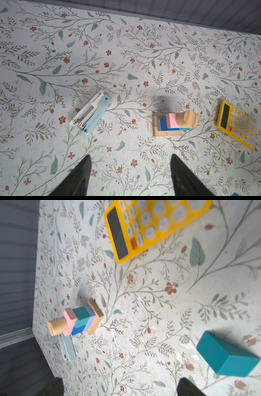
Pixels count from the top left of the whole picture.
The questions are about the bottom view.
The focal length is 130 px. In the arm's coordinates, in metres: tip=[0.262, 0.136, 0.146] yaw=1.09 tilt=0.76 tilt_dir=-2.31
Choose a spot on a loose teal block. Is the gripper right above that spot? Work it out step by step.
Loose teal block: at (227, 358)
Where the gripper would land: (180, 327)
Error right in the image ≈ 0.059 m
Error up in the image ≈ -0.009 m
Image right, in the arm's axes = (cos(yaw), sin(yaw)) = (cos(1.09), sin(1.09)) = (0.462, 0.887)
Image up, in the arm's axes = (-sin(yaw), cos(yaw)) = (-0.887, 0.462)
Move = error right · image right + error up · image up = 0.059 · (0.462, 0.887) + (-0.009) · (-0.887, 0.462) = (0.035, 0.048) m
Target = tip + move = (0.262, 0.136) + (0.035, 0.048) = (0.297, 0.184) m
Length of the move = √(0.035² + 0.048²) = 0.059 m
Lined up (within 0.02 m)? 0.059 ≥ 0.02, so no
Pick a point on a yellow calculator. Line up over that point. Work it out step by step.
Yellow calculator: at (143, 226)
Where the gripper would land: (180, 327)
Error right in the image ≈ -0.060 m
Error up in the image ≈ 0.132 m
Image right, in the arm's axes = (cos(yaw), sin(yaw)) = (cos(1.09), sin(1.09)) = (0.462, 0.887)
Image up, in the arm's axes = (-sin(yaw), cos(yaw)) = (-0.887, 0.462)
Move = error right · image right + error up · image up = -0.060 · (0.462, 0.887) + 0.132 · (-0.887, 0.462) = (-0.145, 0.008) m
Target = tip + move = (0.262, 0.136) + (-0.145, 0.008) = (0.117, 0.144) m
Length of the move = √((-0.145)² + 0.008²) = 0.145 m
Lined up before the move (within 0.02 m)? 0.145 ≥ 0.02, so no
